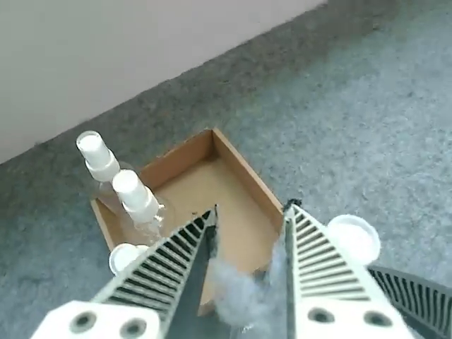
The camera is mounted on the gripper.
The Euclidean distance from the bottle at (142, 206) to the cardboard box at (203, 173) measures 15.2 centimeters.
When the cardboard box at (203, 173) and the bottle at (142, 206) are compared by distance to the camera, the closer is the bottle.
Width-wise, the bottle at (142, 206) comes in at 2.2 centimeters.
